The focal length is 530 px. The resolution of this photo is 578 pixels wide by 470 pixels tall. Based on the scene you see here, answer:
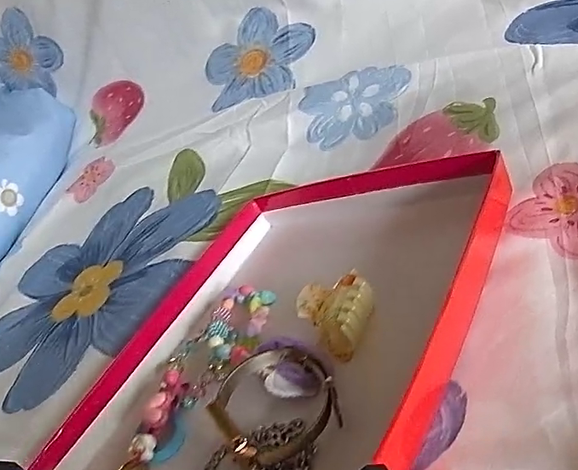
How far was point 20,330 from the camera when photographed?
47.0 centimetres

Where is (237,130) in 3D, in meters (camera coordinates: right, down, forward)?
(-0.050, -0.109, 0.538)

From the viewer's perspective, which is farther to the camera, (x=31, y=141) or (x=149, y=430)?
(x=31, y=141)

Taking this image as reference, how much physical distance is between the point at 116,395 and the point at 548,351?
25.7 centimetres

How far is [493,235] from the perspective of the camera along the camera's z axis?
262mm

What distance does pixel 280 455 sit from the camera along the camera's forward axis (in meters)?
0.204

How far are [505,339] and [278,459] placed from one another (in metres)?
0.114

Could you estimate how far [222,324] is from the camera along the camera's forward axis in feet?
1.040

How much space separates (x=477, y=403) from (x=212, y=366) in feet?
0.526

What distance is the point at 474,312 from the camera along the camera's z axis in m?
0.237

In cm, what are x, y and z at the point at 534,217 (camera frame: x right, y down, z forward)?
(13.9, -1.5, 27.6)

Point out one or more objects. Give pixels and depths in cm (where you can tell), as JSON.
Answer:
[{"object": "yellow hair clip", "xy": [336, 309], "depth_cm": 25.7}, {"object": "bead bracelet", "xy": [234, 317]}]

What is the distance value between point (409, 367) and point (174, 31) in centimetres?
54.4

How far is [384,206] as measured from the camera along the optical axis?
356 mm

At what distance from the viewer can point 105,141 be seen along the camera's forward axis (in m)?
0.713

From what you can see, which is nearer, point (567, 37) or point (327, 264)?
point (327, 264)

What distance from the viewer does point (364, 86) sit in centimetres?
47.9

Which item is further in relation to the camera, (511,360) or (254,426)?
(254,426)
